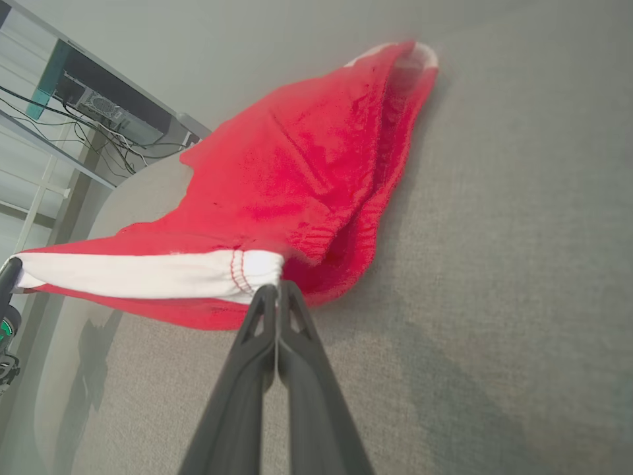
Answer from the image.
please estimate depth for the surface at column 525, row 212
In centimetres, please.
15.1
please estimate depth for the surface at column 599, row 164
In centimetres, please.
14.3
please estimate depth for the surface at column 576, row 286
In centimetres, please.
13.1
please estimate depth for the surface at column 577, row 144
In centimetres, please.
15.1
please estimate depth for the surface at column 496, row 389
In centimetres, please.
13.2
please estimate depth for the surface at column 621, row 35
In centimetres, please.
15.9
